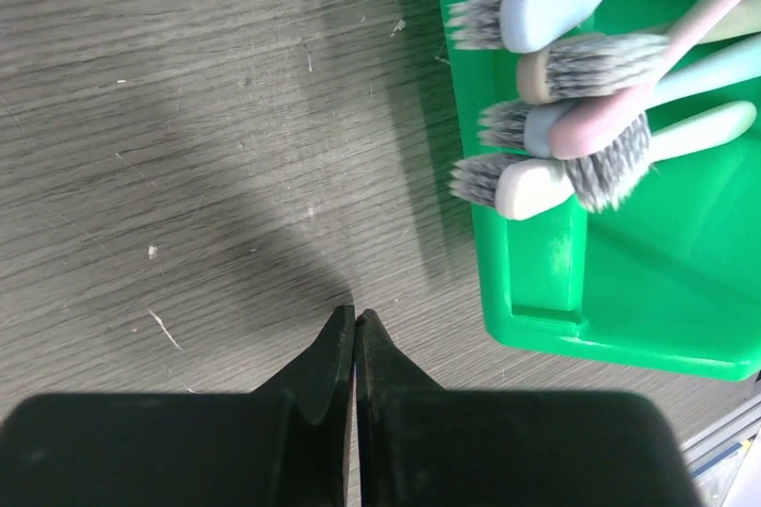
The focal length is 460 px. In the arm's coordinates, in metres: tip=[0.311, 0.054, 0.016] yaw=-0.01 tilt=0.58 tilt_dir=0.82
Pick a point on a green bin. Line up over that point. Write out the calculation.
Green bin: pixel (667, 284)
Spot straight below the gripper: (345, 308)
Gap right in the picture: about 0.086 m
Gap up in the picture: about 0.015 m
Picture right, in the arm's axes = (cos(yaw), sin(yaw)) = (cos(-0.01), sin(-0.01)) = (1.000, -0.010)
Picture up, in the arm's axes = (-sin(yaw), cos(yaw)) = (0.010, 1.000)
Move = gap right * picture right + gap up * picture up = 0.086 * (1.000, -0.010) + 0.015 * (0.010, 1.000) = (0.086, 0.014) m
New position = tip + move = (0.311, 0.054) + (0.086, 0.014) = (0.397, 0.068) m
Length of the move = sqrt(0.086^2 + 0.014^2) = 0.087 m
Lined up before moving (within 0.02 m)? 0.087 >= 0.02, so no
